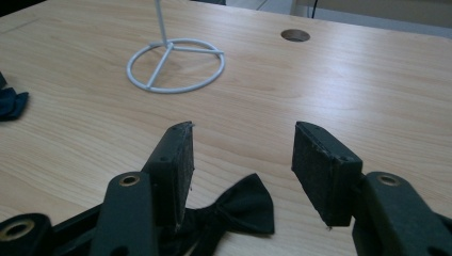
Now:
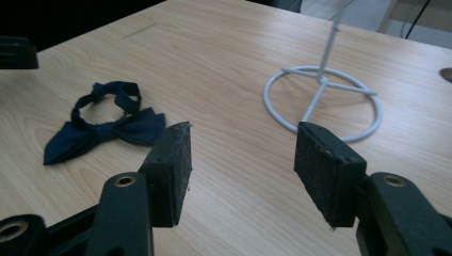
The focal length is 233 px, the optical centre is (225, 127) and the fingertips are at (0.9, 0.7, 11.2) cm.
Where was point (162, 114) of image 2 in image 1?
[26, 93]
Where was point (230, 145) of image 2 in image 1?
[88, 108]
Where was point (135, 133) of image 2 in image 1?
out of view
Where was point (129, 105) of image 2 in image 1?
out of view
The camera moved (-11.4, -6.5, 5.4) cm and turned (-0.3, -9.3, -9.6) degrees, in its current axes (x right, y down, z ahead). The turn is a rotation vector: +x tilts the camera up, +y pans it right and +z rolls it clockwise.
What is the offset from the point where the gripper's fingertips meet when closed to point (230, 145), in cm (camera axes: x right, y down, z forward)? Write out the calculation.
Same point in image 1: (88, 108)
Lens distortion: small
With the camera's turn undone = (88, 108) rotated by (0.3, 9.3, 9.6) degrees = (139, 90)
Parallax in x = 139 - 230 = -91 px
Pixels from centre = 139 - 225 = -86 px
Depth = (focal length · move right - pixels from centre · move ahead) / parallax = (233 · (-11.4) - (-86) · 5.4) / (-91) = (-2656.2 - (-464.4)) / (-91) = -2191.8 / (-91) = 24.1 cm
Right of the camera = (x - centre x) · depth / focal length = (230 - 225) · 24.1 / 233 = 0.5 cm
Down from the camera = (y - centre y) · depth / focal length = (145 - 127) · 24.1 / 233 = 1.9 cm
Offset = (right, down, depth) - fingertips = (0.5, 1.9, 24.1) - (0.9, 0.7, 11.2) = (-0.4, 1.2, 12.9) cm
Would the fingertips close on that exact spot? no
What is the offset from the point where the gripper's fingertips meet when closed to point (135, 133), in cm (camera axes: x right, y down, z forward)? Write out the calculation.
Same point in image 1: out of view, so can't triangulate
Estimated depth ≈ 23.7 cm
Right of the camera = (x - centre x) · depth / focal length = (135 - 225) · 23.7 / 233 = -9.2 cm
Down from the camera = (y - centre y) · depth / focal length = (133 - 127) · 23.7 / 233 = 0.6 cm
Offset = (right, down, depth) - fingertips = (-9.2, 0.6, 23.7) - (0.9, 0.7, 11.2) = (-10.1, -0.1, 12.5) cm
Would the fingertips close on that exact spot? no
